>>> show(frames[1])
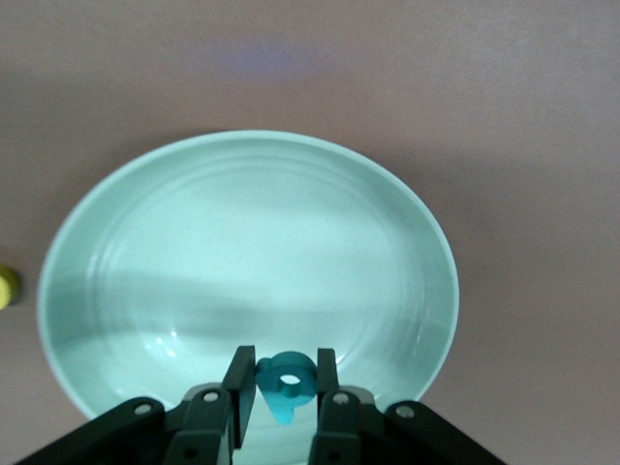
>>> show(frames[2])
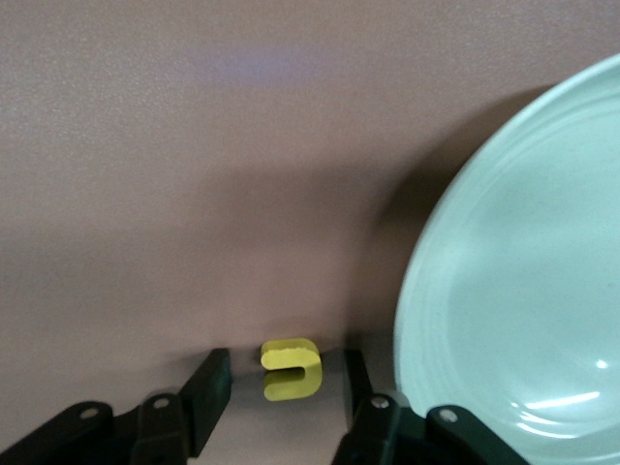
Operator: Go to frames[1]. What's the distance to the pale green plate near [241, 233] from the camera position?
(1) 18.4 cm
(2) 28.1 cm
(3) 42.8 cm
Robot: 1
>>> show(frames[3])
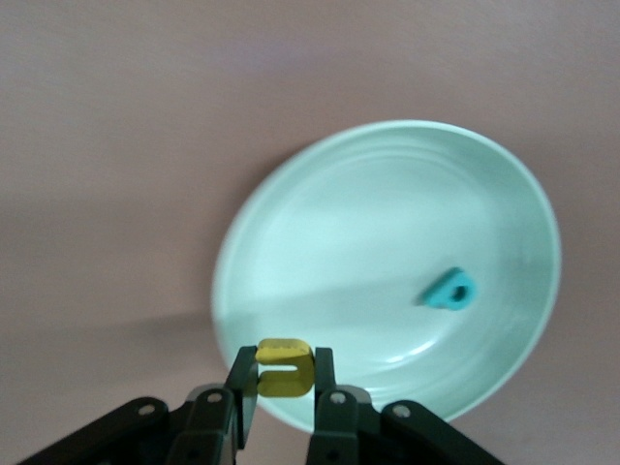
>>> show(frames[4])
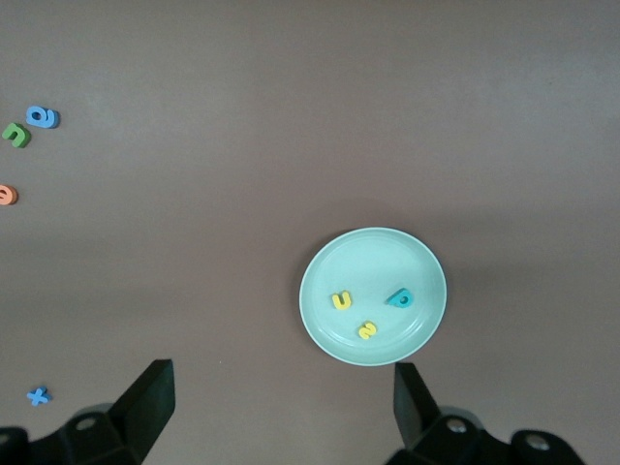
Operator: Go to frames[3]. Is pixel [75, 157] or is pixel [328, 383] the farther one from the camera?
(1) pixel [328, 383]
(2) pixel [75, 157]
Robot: 2
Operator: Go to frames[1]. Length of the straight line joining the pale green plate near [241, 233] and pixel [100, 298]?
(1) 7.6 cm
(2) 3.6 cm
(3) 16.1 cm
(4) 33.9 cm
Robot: 1
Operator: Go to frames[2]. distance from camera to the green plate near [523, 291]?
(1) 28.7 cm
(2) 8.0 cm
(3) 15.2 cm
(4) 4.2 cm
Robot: 3
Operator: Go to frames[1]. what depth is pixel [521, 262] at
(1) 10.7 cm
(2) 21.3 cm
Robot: 2
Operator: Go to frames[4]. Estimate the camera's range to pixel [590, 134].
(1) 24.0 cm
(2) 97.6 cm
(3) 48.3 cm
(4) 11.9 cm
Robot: 3
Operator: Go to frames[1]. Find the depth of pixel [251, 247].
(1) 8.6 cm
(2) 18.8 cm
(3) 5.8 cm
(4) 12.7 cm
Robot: 2
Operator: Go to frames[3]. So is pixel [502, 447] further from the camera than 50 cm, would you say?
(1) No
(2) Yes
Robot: 1
